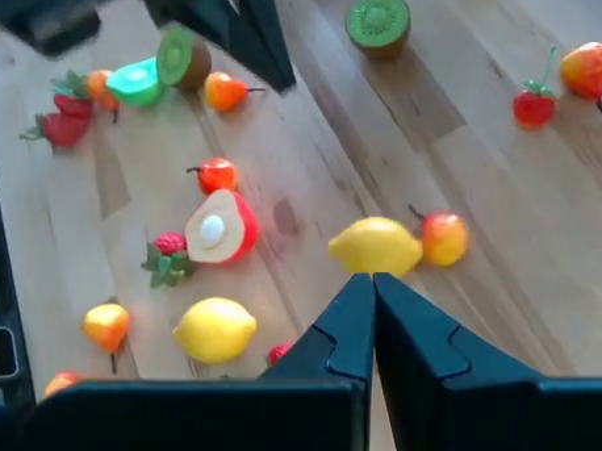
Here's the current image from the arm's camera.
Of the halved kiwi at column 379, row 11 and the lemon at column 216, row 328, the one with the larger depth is the halved kiwi.
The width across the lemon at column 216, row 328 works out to 4.6cm.
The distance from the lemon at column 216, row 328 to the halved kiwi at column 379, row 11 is 25.6cm.
